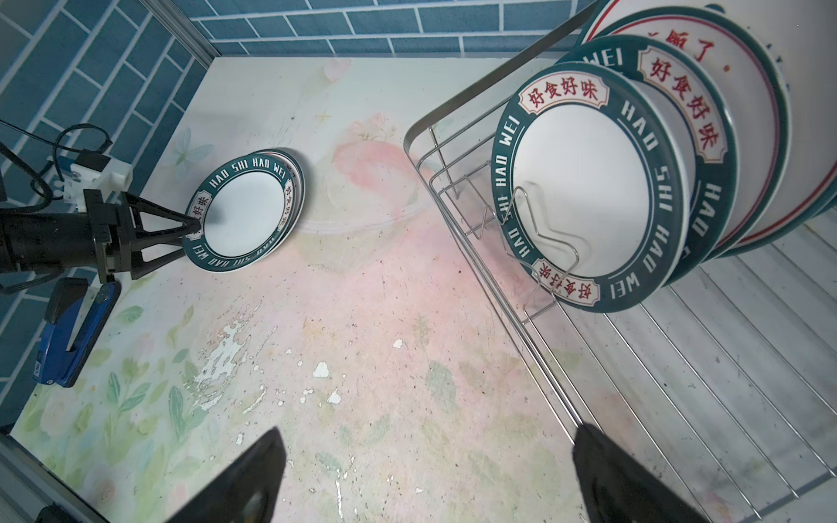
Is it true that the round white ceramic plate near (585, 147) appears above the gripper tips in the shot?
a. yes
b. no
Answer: a.
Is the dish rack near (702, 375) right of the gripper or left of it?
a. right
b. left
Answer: a.
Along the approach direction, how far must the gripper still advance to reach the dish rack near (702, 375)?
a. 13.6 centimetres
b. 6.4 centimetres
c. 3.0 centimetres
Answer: a.
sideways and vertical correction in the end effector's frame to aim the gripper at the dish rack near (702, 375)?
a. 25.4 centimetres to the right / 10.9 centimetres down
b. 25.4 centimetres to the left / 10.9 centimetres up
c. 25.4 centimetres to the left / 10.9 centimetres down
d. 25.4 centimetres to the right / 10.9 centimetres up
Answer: a.
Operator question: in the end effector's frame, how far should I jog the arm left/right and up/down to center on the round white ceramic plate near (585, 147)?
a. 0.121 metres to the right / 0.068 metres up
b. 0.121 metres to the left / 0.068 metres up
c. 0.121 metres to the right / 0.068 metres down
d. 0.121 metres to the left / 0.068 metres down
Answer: a.
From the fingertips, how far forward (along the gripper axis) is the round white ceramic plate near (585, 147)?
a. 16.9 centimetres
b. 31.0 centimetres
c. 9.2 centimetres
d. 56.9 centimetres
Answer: a.
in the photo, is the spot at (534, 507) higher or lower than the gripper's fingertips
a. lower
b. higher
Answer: a.
